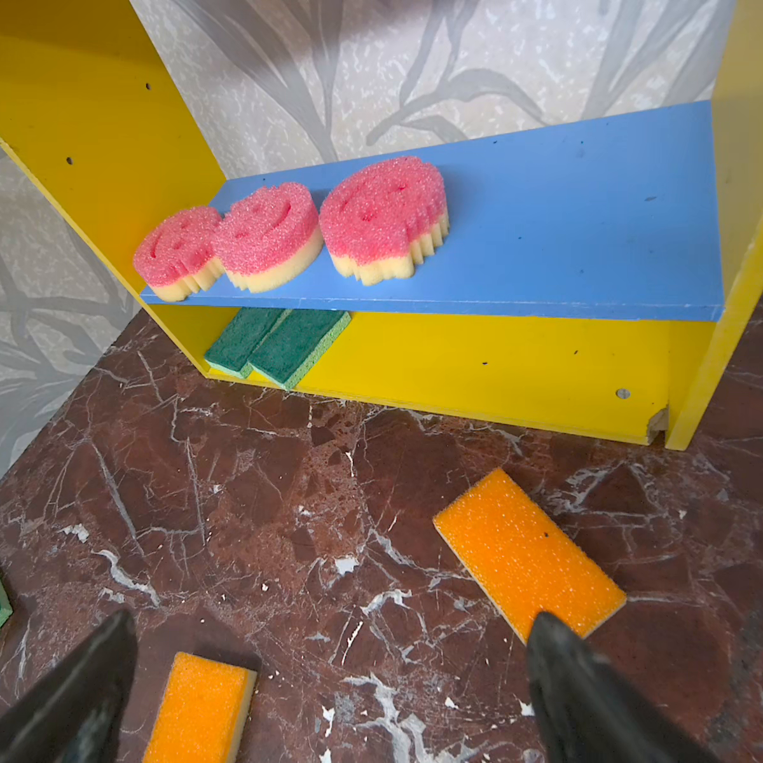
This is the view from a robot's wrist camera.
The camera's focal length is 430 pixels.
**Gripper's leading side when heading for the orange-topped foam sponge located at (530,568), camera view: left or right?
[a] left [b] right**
[b]

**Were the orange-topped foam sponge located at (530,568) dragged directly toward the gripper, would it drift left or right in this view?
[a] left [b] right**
[a]

